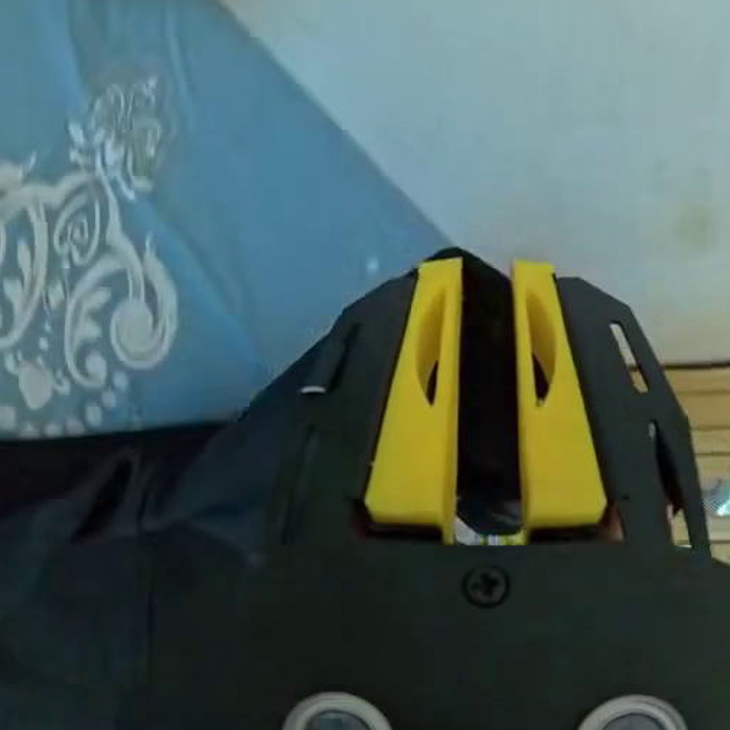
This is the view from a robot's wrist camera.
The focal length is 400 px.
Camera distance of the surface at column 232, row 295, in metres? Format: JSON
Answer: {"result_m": 0.458}
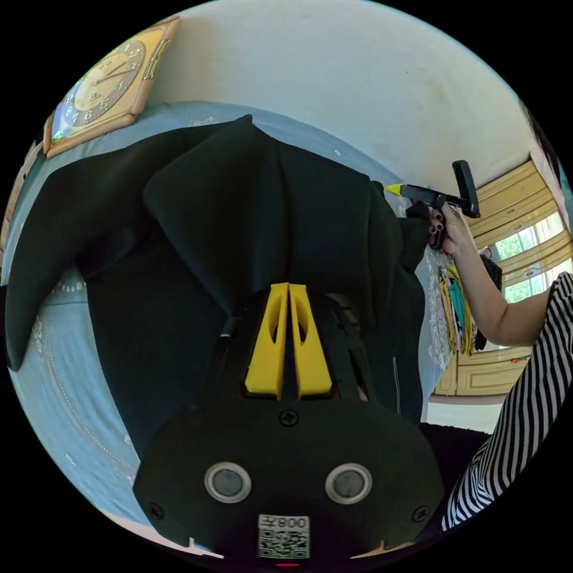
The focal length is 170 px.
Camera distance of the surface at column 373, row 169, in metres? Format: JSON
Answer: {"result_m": 0.530}
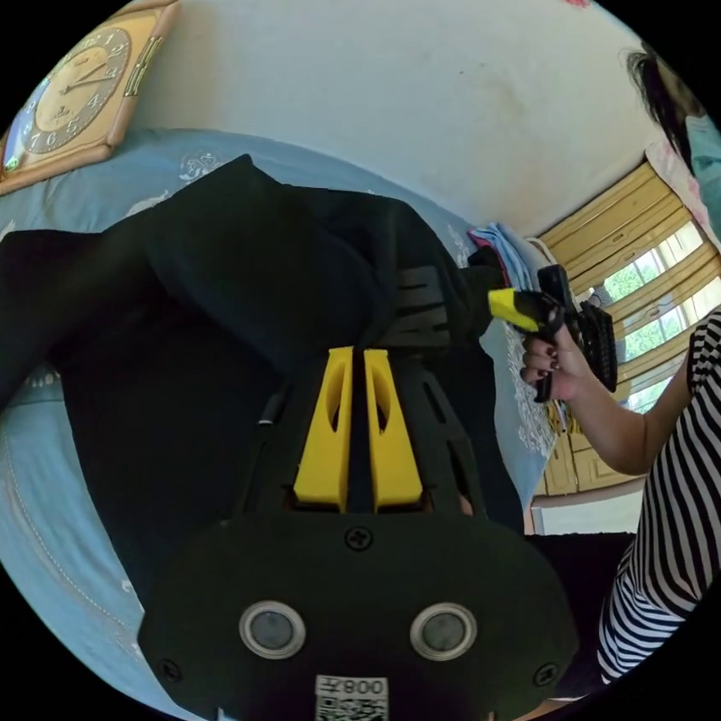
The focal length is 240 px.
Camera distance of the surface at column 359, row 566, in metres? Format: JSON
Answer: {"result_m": 0.041}
